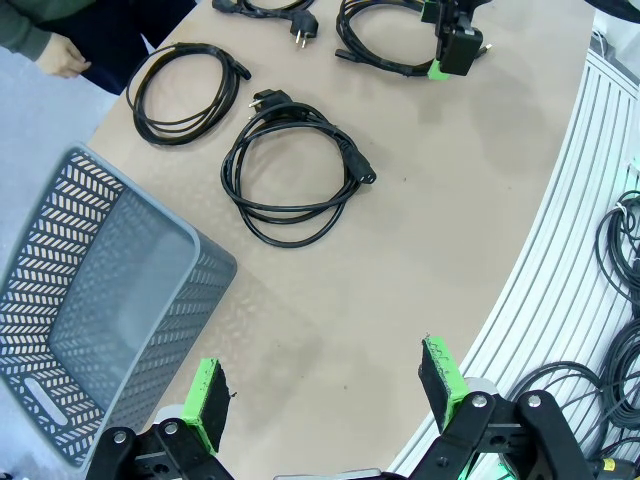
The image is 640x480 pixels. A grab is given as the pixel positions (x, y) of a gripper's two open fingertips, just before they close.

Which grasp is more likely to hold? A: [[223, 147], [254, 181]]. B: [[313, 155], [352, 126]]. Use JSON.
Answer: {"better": "B", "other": "off_balance"}

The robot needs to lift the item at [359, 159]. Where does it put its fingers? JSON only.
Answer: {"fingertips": [[311, 149], [347, 128]]}

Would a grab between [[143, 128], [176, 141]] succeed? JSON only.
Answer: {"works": false, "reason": "too_narrow"}

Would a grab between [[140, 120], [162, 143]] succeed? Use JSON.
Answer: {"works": false, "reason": "too_narrow"}

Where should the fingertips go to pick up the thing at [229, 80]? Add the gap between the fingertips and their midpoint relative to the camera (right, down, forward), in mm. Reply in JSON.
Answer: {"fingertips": [[164, 158], [184, 113]], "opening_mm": 67, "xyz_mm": [-183, -148, 439]}

